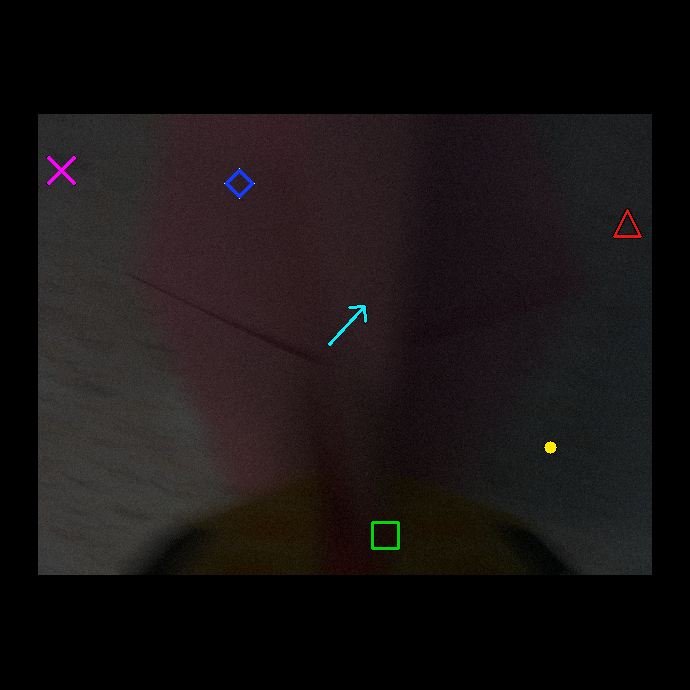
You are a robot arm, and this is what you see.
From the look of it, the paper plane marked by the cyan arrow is 7.6 cm from the camera.
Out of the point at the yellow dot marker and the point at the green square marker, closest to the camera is the point at the green square marker.
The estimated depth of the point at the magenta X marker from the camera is 8.5 cm.
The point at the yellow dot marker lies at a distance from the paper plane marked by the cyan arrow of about 5.4 cm.
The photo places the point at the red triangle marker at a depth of 7.4 cm.
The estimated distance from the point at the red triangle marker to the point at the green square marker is 7.5 cm.
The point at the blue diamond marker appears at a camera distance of 7.9 cm.
